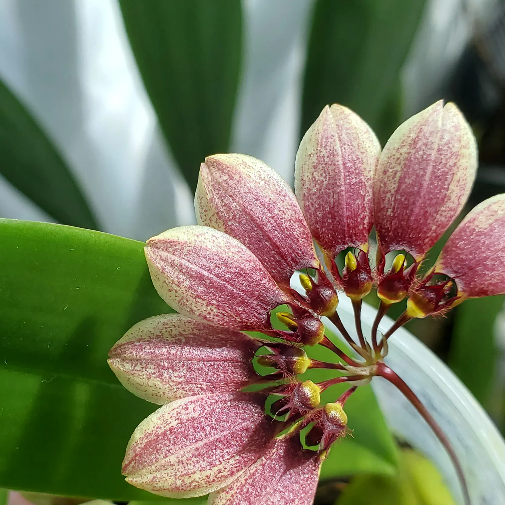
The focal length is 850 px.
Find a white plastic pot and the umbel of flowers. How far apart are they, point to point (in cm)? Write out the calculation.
White plastic pot: pixel (453, 420), depth ≈ 15.0 cm
Umbel of flowers: pixel (257, 282), depth ≈ 10.8 cm
Gap across the image ≈ 3.8 cm
Depth gap = 15.0 - 10.8 = 4.2 cm
Distance = sqrt(gap across the image^2 + depth gap^2) = sqrt(3.8^2 + 4.2^2) = 5.7 cm
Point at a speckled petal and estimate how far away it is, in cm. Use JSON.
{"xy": [423, 179], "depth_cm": 10.9}
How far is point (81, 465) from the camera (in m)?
0.121
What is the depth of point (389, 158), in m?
0.111
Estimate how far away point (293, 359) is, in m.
0.110
